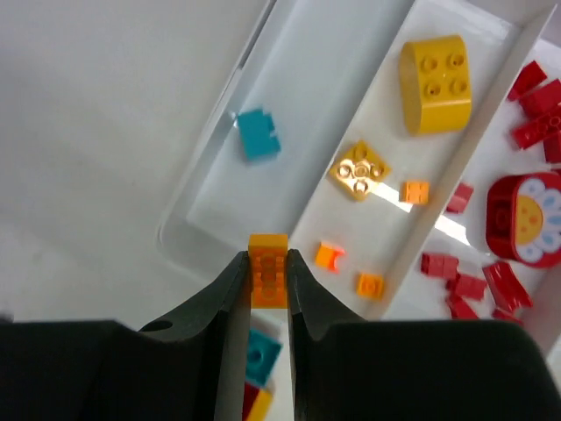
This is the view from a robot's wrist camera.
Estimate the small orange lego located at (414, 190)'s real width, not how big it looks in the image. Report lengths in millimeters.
Somewhere near 19 mm.
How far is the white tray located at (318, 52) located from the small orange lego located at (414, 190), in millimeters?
Roughly 124 mm in a straight line.
